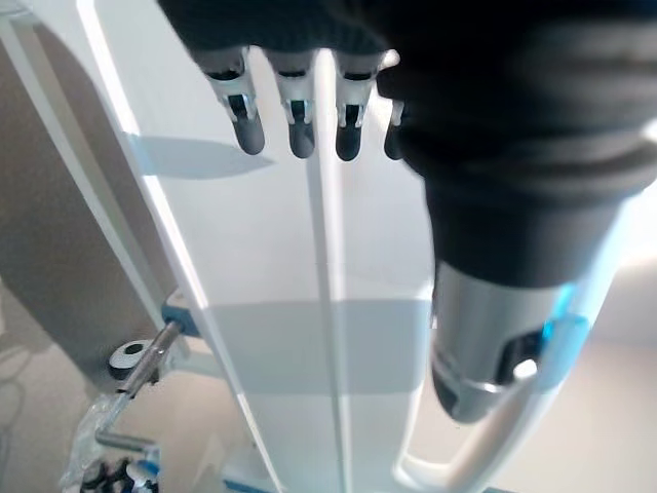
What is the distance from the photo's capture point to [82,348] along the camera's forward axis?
26.03 inches

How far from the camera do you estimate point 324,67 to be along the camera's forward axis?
16.2 centimetres

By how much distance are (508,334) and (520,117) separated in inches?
1.87

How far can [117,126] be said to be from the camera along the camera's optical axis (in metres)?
0.207

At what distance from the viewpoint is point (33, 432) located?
595 mm

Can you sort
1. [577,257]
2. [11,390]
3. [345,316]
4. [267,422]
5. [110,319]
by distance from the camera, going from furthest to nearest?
[110,319] > [11,390] > [267,422] > [345,316] > [577,257]

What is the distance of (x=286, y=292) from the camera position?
0.258 meters

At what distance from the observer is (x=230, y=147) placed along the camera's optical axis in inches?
7.85

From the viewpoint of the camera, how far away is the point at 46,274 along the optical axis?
1.930 ft

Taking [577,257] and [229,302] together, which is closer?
[577,257]

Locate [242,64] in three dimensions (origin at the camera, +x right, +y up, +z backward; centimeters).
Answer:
(-3.1, 6.6, -10.6)

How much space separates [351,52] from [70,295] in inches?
30.11

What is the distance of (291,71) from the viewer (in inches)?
4.72

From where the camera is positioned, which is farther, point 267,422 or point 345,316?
point 267,422

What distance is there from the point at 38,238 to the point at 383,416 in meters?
0.656

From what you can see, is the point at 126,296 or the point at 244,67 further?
the point at 126,296

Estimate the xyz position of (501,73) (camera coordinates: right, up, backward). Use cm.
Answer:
(2.3, 2.7, -4.5)

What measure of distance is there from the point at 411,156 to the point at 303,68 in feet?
0.259

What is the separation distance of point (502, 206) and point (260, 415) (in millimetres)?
413

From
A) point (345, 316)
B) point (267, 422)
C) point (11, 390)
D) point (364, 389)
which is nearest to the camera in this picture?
point (345, 316)

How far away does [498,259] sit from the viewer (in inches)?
2.48

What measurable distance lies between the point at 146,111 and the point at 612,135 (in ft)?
0.768

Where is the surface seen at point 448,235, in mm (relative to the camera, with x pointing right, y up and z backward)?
(23, 6, -67)
